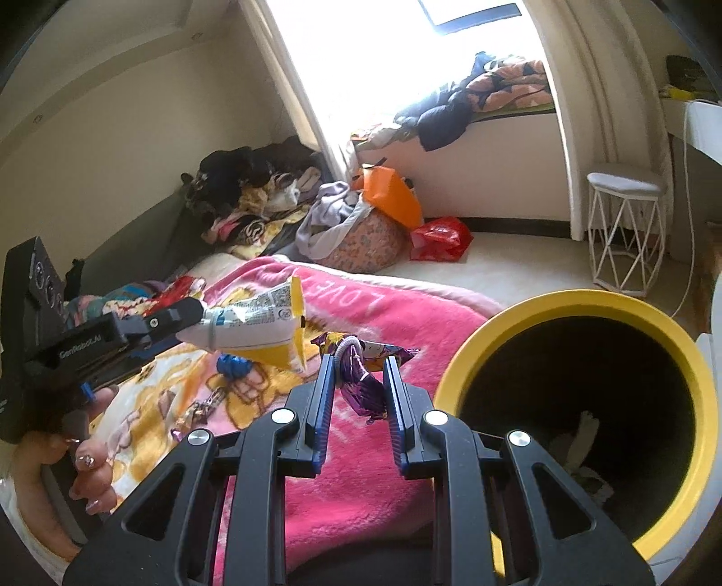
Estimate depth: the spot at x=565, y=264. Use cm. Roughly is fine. Approximately 100 centimetres
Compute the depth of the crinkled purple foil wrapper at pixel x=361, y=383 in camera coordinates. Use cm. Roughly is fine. Approximately 10 centimetres
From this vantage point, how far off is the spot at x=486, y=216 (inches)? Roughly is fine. Approximately 56 inches
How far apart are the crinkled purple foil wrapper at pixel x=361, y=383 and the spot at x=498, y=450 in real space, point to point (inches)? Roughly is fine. Approximately 2 inches
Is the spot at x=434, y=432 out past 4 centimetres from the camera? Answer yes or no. Yes
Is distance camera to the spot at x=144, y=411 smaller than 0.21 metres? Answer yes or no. No
